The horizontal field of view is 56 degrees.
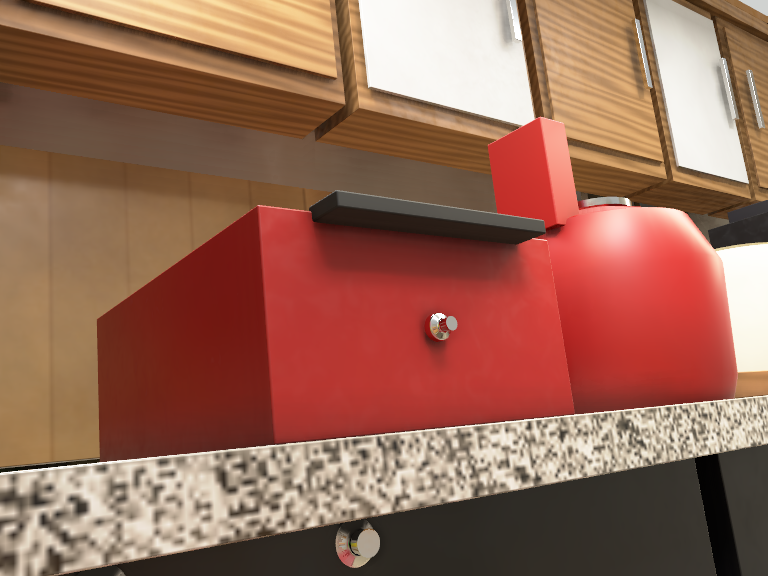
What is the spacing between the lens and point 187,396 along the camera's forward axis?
2.215 ft

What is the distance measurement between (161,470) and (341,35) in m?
1.379

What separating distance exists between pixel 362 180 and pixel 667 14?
1.309m

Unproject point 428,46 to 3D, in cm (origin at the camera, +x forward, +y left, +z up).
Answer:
(172.8, -10.8, 58.4)

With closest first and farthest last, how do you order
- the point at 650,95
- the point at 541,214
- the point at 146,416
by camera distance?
1. the point at 146,416
2. the point at 541,214
3. the point at 650,95

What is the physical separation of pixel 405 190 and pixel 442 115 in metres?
0.483

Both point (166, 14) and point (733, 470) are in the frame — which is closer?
point (733, 470)

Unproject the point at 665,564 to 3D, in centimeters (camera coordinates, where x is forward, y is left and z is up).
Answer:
(88.3, -34.8, -34.2)

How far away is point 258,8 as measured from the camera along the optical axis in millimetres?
1449

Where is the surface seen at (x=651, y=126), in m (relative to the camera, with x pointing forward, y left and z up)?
(2.268, -0.849, 0.512)

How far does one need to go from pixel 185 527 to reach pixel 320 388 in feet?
0.512

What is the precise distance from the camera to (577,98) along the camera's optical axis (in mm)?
2056

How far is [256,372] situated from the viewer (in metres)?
0.563

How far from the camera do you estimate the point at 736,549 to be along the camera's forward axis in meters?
0.982

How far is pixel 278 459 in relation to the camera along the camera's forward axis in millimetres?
500

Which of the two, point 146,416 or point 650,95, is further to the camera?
point 650,95

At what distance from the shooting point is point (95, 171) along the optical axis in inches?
59.27

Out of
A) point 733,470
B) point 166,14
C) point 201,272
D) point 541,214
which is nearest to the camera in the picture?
point 201,272

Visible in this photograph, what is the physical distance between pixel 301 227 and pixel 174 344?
0.209m

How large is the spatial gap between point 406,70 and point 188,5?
0.525 metres

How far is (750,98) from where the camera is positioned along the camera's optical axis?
2.762m

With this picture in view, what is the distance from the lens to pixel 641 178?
2242 millimetres
